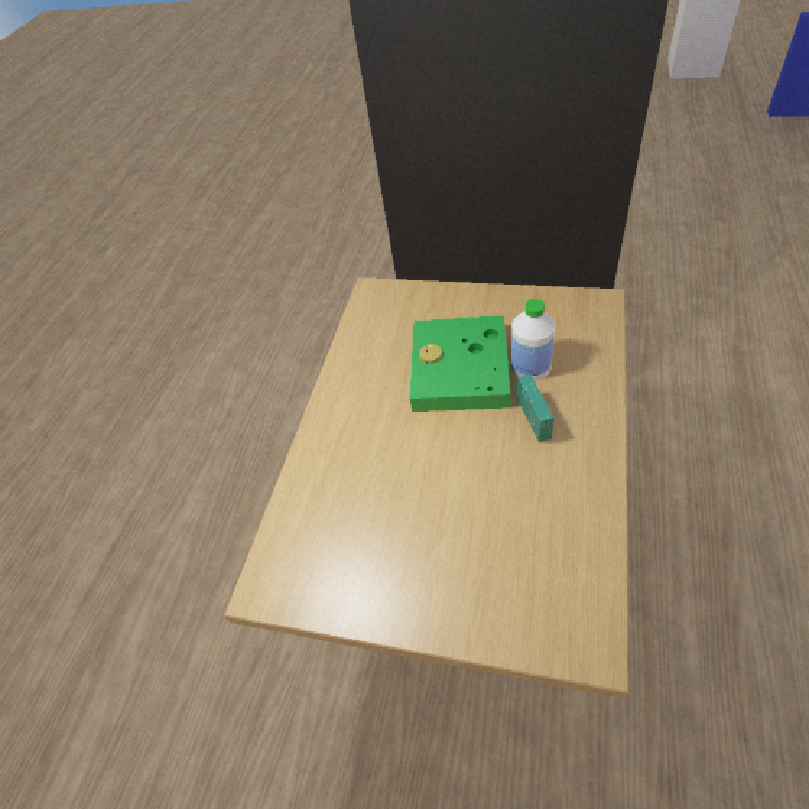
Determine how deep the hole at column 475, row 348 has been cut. approximately 1.7 cm
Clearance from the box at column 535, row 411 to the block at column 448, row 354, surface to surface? approximately 1.3 cm
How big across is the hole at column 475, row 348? approximately 2.6 cm
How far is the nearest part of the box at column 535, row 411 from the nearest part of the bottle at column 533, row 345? approximately 3.2 cm
